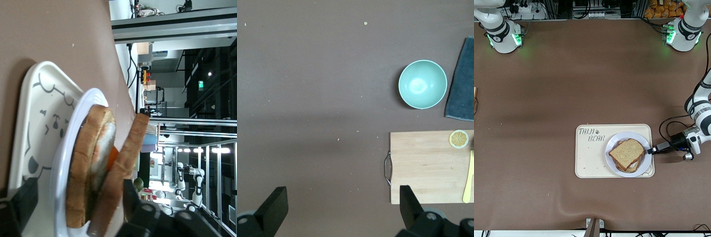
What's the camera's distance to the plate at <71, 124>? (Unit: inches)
About 6.4 inches

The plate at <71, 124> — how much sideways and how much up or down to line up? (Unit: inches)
Left by 0.3 inches, then up by 2.3 inches

